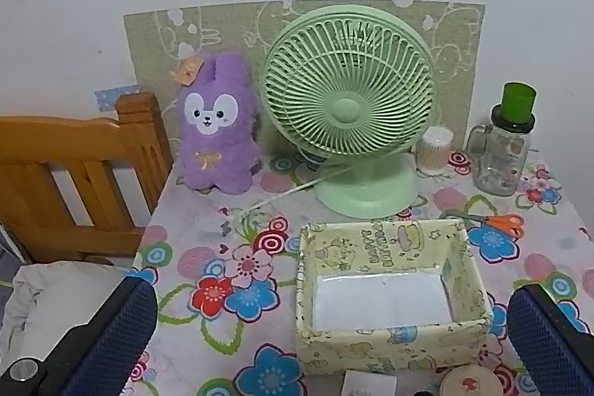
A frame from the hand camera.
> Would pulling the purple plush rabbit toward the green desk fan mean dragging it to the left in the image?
no
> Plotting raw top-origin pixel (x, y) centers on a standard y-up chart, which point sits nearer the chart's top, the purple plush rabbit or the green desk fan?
the purple plush rabbit
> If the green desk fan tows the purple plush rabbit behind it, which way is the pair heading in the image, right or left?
right
